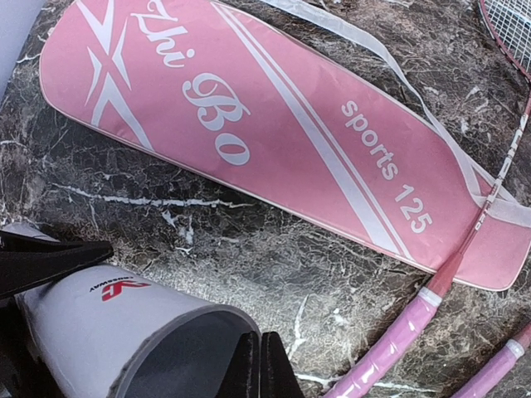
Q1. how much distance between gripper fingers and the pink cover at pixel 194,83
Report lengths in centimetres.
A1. That's about 24.9 centimeters.

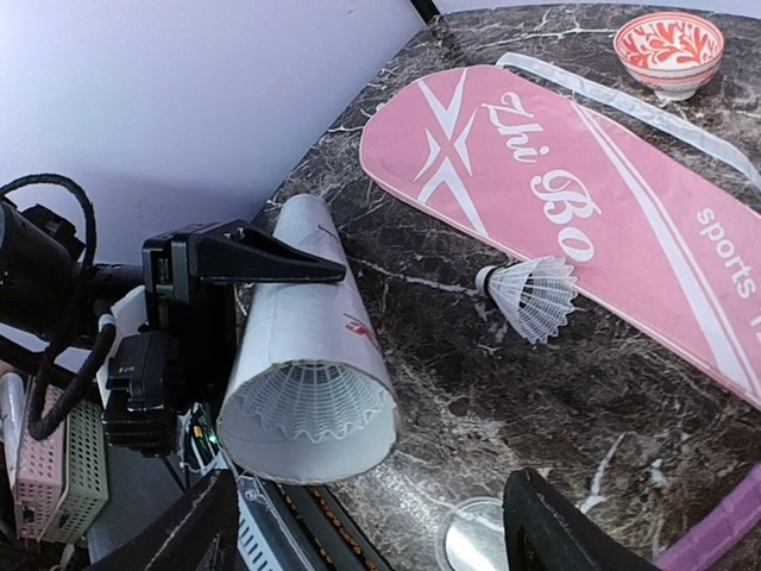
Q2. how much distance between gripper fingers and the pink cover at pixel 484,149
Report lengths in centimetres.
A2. That's about 40.1 centimeters.

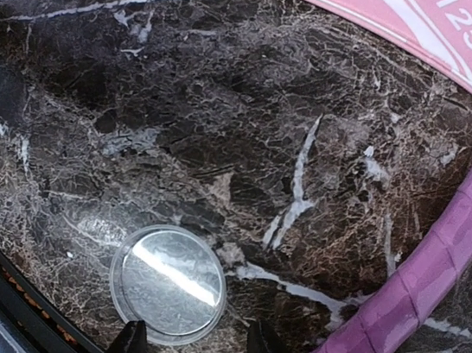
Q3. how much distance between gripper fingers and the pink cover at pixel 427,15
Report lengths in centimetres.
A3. That's about 20.5 centimeters.

